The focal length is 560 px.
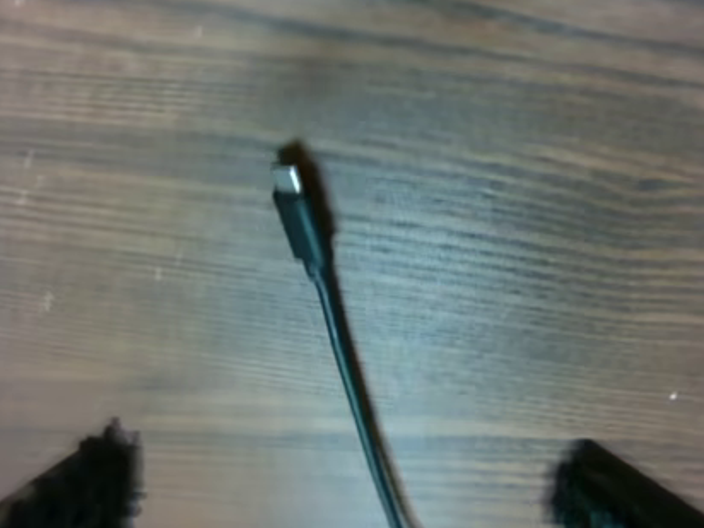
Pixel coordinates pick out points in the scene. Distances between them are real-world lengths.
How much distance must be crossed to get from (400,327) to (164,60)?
9.5 cm

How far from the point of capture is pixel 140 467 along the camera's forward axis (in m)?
0.224

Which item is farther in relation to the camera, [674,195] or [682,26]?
[674,195]

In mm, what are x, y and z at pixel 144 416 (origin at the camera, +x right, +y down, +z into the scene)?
(-76, 56, 204)

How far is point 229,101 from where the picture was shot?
13.2cm

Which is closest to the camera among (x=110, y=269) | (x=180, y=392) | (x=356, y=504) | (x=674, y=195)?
(x=674, y=195)

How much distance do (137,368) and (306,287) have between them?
0.073 metres

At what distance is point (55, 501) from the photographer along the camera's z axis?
69 millimetres

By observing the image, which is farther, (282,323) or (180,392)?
(180,392)

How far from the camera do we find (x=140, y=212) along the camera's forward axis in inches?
6.05

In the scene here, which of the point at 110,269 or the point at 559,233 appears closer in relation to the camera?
the point at 559,233

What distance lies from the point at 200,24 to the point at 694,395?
170 millimetres

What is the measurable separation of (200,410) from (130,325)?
4.2 centimetres

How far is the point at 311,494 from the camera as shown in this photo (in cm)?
21.9

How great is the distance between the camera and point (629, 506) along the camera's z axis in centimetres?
7.3

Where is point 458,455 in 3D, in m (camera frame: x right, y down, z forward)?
(0.038, 0.067, 0.194)

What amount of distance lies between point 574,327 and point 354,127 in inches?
3.30

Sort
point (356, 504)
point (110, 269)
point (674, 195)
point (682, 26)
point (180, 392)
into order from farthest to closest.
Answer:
point (356, 504) → point (180, 392) → point (110, 269) → point (674, 195) → point (682, 26)

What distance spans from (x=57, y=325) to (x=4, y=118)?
71 millimetres

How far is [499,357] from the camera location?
166 millimetres

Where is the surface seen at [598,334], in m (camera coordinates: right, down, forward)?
(0.070, 0.020, 0.156)

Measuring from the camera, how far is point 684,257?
0.455 ft

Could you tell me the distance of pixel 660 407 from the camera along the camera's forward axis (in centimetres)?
16.8
